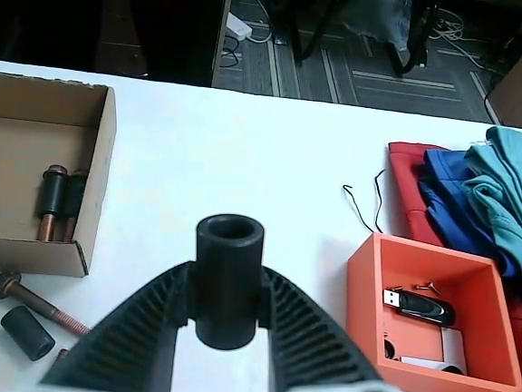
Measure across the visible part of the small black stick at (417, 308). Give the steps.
Physical span ≈ 1.8 cm
Edge pixels: (415, 317), (422, 296)
Span in pixels = √((422 - 415)² + (317 - 296)²) = 22 px
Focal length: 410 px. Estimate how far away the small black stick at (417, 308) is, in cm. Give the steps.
Distance = focal length · physical span / span in pixels = 410 · 1.8 / 22 = 33.5 cm
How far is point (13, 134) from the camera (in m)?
0.35
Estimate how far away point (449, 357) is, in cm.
31.4
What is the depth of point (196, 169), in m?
0.37
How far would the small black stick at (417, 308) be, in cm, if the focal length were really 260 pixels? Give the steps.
Distance = focal length · physical span / span in pixels = 260 · 1.8 / 22 = 21.3 cm
